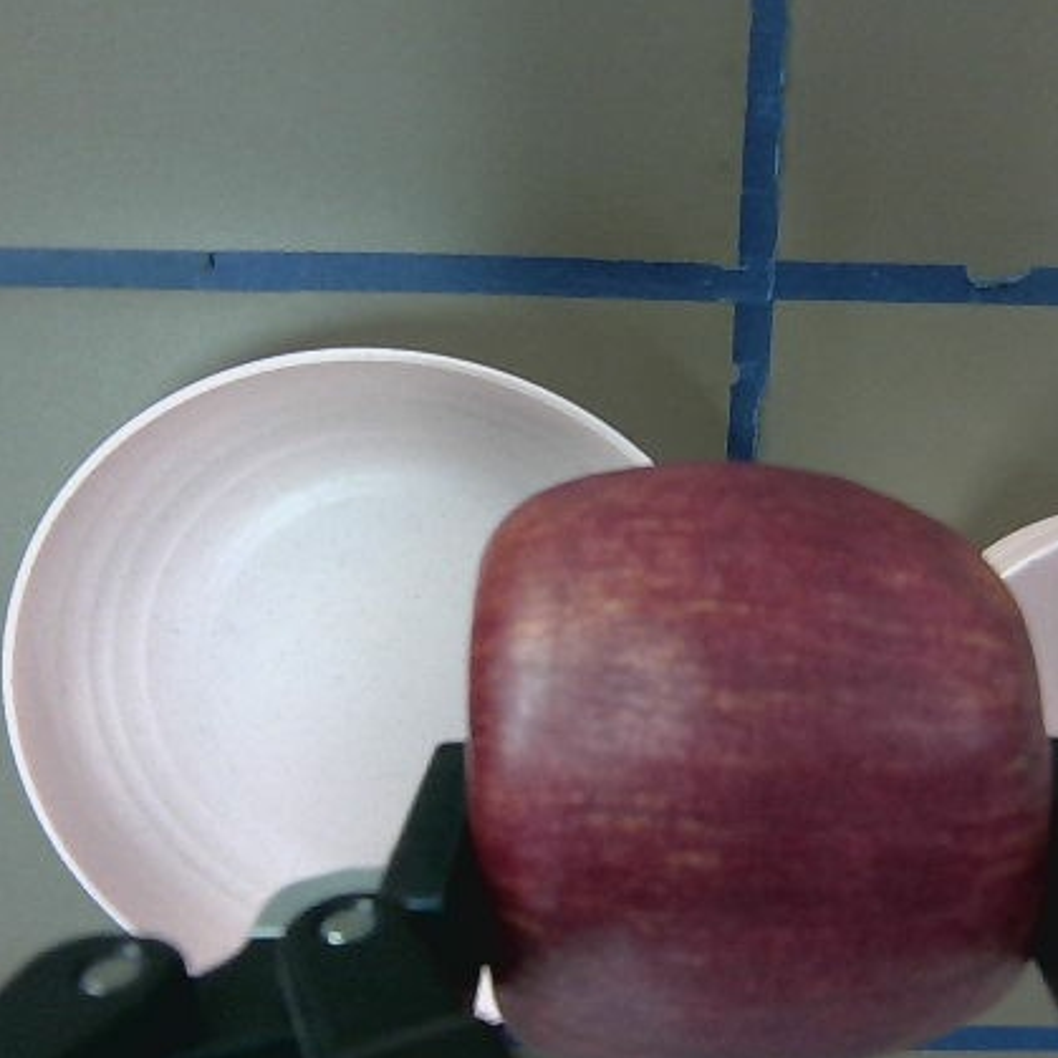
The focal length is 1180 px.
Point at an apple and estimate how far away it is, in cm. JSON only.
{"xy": [758, 771], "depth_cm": 11.9}
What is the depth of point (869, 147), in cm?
29.3
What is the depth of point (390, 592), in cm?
32.1
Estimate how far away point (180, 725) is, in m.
0.329
